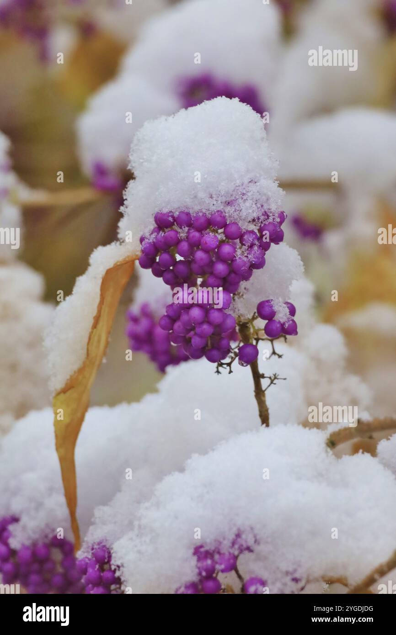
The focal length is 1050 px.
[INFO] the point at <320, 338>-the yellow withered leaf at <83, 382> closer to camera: the yellow withered leaf at <83, 382>
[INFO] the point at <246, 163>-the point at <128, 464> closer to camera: the point at <246, 163>
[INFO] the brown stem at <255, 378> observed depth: 0.19 m
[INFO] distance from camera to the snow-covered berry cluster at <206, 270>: 0.18 m
